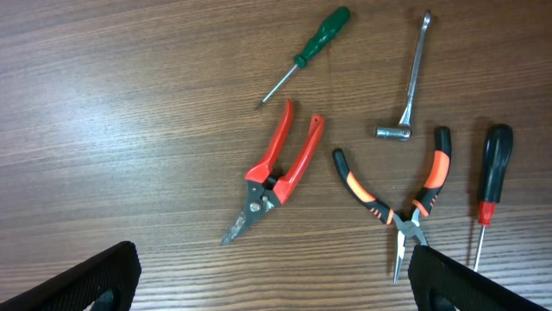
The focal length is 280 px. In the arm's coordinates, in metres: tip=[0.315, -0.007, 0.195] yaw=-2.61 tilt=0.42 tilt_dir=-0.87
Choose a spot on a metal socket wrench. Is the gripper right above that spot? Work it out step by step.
Metal socket wrench: at (399, 133)
Spot straight below the gripper: (288, 186)
Error right in the picture ≈ 0.110 m
Error up in the picture ≈ 0.056 m
Picture right, in the arm's axes = (cos(yaw), sin(yaw)) = (cos(-2.61), sin(-2.61)) = (-0.862, -0.507)
Picture up, in the arm's axes = (-sin(yaw), cos(yaw)) = (0.507, -0.862)
Move = error right × picture right + error up × picture up = 0.110 × (-0.862, -0.507) + 0.056 × (0.507, -0.862) = (-0.066, -0.104) m
New position = tip + move = (0.315, -0.007) + (-0.066, -0.104) = (0.249, -0.111) m
Length of the move = √((-0.066)² + (-0.104)²) = 0.123 m
Lined up (within 0.02 m)? 0.123 ≥ 0.02, so no
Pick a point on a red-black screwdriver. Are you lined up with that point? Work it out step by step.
Red-black screwdriver: at (498, 143)
Spot straight below the gripper: (288, 186)
Error right in the picture ≈ 0.200 m
Error up in the picture ≈ 0.046 m
Picture right, in the arm's axes = (cos(yaw), sin(yaw)) = (cos(-2.61), sin(-2.61)) = (-0.862, -0.507)
Picture up, in the arm's axes = (-sin(yaw), cos(yaw)) = (0.507, -0.862)
Move = error right × picture right + error up × picture up = 0.200 × (-0.862, -0.507) + 0.046 × (0.507, -0.862) = (-0.149, -0.141) m
New position = tip + move = (0.315, -0.007) + (-0.149, -0.141) = (0.166, -0.148) m
Length of the move = √((-0.149)² + (-0.141)²) = 0.205 m
Lined up (within 0.02 m)? 0.205 ≥ 0.02, so no
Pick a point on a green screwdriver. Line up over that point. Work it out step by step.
Green screwdriver: at (336, 21)
Spot straight below the gripper: (288, 186)
Error right in the picture ≈ 0.047 m
Error up in the picture ≈ 0.167 m
Picture right, in the arm's axes = (cos(yaw), sin(yaw)) = (cos(-2.61), sin(-2.61)) = (-0.862, -0.507)
Picture up, in the arm's axes = (-sin(yaw), cos(yaw)) = (0.507, -0.862)
Move = error right × picture right + error up × picture up = 0.047 × (-0.862, -0.507) + 0.167 × (0.507, -0.862) = (0.044, -0.168) m
New position = tip + move = (0.315, -0.007) + (0.044, -0.168) = (0.359, -0.175) m
Length of the move = √(0.044² + (-0.168)²) = 0.174 m
Lined up before moving (within 0.02 m)? 0.174 ≥ 0.02, so no
